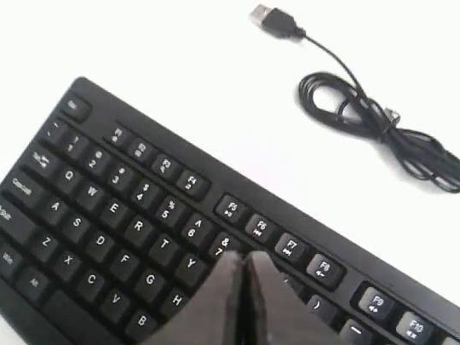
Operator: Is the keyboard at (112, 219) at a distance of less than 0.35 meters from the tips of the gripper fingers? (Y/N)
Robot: Y.
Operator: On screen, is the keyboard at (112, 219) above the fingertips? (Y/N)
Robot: Y.
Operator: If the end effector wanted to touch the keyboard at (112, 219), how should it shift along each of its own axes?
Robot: Left by 0.073 meters, then down by 0.028 meters, then forward by 0.121 meters.
